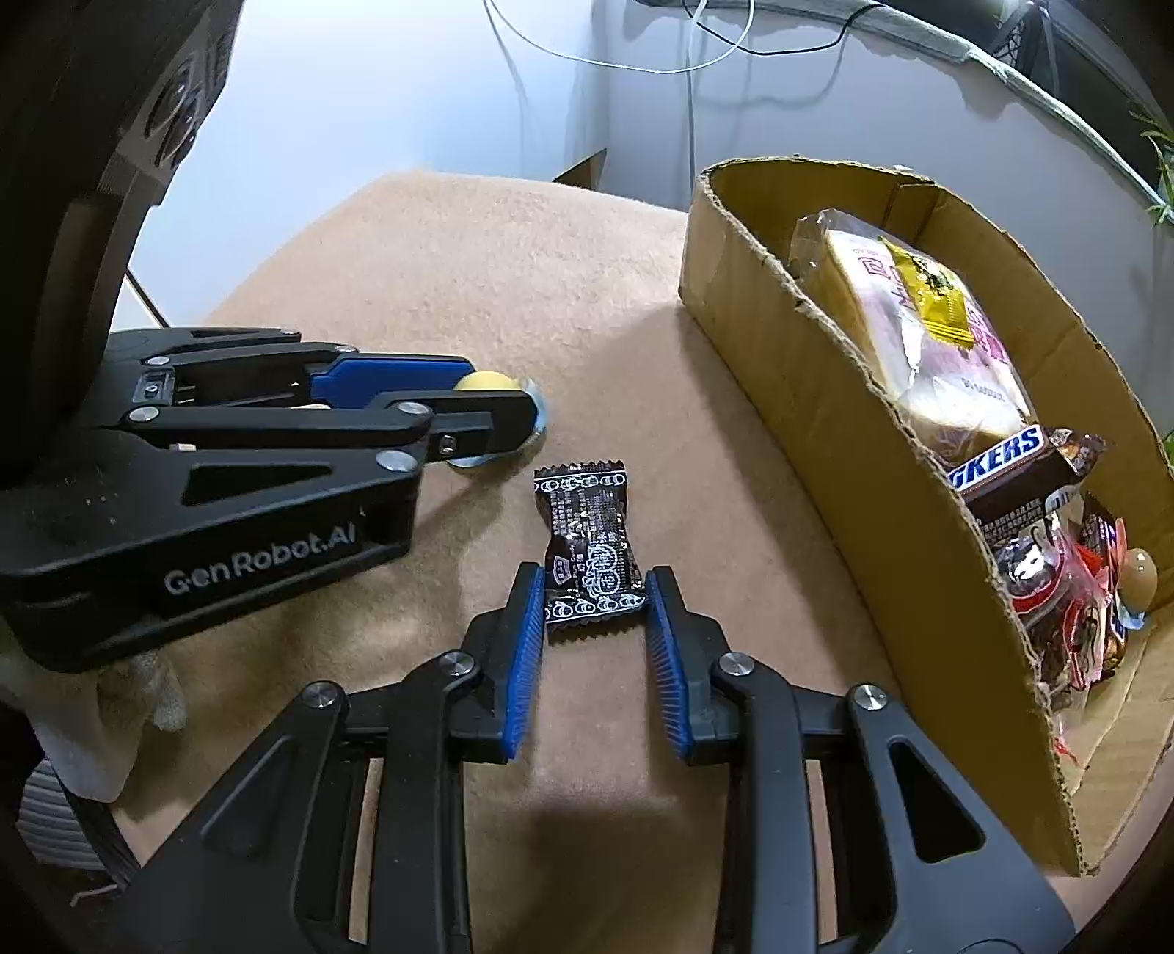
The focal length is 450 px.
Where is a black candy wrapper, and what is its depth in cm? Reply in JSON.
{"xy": [588, 547], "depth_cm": 12.5}
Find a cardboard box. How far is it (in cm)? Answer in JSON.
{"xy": [844, 411], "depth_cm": 9.5}
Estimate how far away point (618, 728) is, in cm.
10.5
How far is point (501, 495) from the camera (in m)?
0.141
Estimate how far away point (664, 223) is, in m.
0.216
